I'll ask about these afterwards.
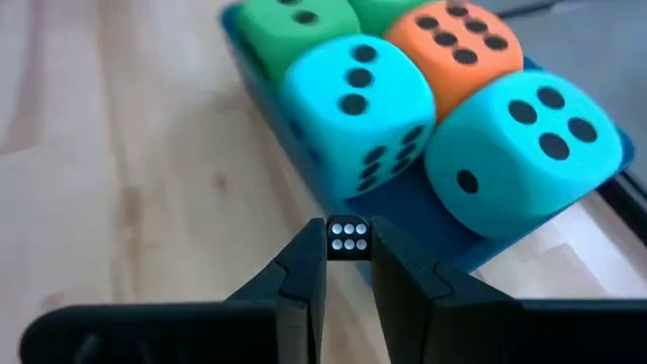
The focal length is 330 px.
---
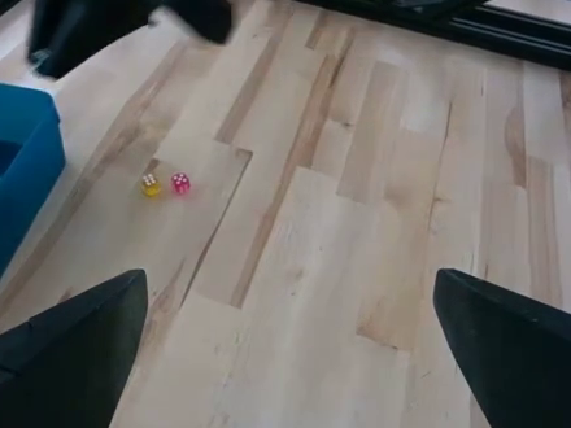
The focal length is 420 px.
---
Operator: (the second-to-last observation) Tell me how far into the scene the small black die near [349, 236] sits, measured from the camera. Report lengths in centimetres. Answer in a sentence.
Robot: The photo places the small black die near [349, 236] at a depth of 10.0 cm.
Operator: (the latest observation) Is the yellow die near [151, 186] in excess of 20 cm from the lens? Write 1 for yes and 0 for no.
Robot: 1
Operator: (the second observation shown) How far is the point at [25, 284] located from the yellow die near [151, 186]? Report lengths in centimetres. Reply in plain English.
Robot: Straight-line distance, the point at [25, 284] to the yellow die near [151, 186]: 12.7 cm.
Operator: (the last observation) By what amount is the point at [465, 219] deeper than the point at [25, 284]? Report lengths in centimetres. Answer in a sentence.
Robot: The point at [465, 219] is farther from the camera than the point at [25, 284] by 8.9 cm.
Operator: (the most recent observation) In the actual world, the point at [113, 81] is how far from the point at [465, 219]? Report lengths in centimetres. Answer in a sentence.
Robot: A straight line from the point at [113, 81] to the point at [465, 219] would be 38.6 cm long.
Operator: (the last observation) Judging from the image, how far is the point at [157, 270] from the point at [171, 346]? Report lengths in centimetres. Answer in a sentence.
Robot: Measured in 3D, the distance from the point at [157, 270] to the point at [171, 346] is 6.3 cm.
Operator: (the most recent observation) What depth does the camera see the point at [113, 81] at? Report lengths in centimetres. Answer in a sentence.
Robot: The point at [113, 81] is at a depth of 44.3 cm.
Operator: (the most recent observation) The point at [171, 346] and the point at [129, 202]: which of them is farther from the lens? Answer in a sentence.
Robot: Comparing the point at [171, 346] with the point at [129, 202], the object at greater depth is the point at [129, 202].
